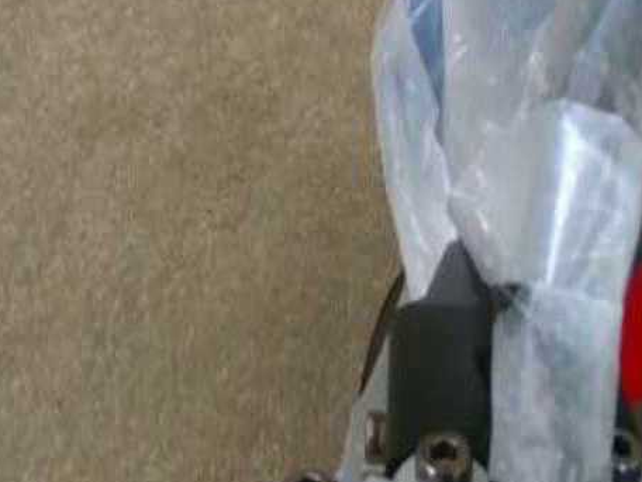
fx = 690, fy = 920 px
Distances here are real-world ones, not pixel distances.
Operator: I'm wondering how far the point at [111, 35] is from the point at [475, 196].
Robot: 377 mm.
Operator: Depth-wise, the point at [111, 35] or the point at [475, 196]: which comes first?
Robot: The point at [475, 196].
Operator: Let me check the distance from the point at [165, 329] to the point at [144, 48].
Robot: 139 mm.
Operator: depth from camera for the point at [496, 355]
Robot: 105 mm.
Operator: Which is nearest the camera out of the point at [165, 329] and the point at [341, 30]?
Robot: The point at [165, 329].
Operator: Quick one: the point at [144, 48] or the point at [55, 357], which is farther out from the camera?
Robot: The point at [144, 48].
